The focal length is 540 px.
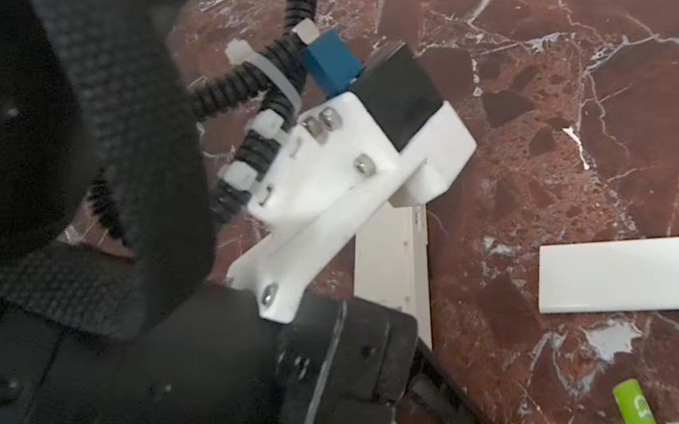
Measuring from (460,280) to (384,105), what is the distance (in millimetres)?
108

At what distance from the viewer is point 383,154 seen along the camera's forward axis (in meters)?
0.175

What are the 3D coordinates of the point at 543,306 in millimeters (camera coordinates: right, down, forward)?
(87, 39, 221)

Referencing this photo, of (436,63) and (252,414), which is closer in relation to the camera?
(252,414)

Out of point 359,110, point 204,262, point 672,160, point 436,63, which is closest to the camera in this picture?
point 204,262

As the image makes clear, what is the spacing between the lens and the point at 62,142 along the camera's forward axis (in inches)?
4.00

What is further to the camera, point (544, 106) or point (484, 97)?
point (484, 97)

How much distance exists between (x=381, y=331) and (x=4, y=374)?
71 mm

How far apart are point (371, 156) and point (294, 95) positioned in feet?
0.098

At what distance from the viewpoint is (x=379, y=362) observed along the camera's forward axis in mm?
132

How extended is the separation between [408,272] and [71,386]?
0.140 meters

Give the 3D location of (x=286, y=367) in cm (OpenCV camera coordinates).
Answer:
(-1.1, 3.5, 14.4)

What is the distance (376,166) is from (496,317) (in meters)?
0.098

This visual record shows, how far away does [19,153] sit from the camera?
3.88 inches

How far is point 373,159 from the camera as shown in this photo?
7.01 inches

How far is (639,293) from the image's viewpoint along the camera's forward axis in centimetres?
20.1

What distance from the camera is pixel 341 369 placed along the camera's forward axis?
0.128 meters

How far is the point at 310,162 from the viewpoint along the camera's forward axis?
0.178 metres

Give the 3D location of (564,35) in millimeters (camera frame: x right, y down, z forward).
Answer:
(127, -94, 282)

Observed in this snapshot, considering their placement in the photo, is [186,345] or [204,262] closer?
[204,262]

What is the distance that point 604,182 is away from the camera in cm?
23.3

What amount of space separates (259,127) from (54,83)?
7.5 centimetres

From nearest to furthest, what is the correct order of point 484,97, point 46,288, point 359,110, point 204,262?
point 204,262 < point 46,288 < point 359,110 < point 484,97
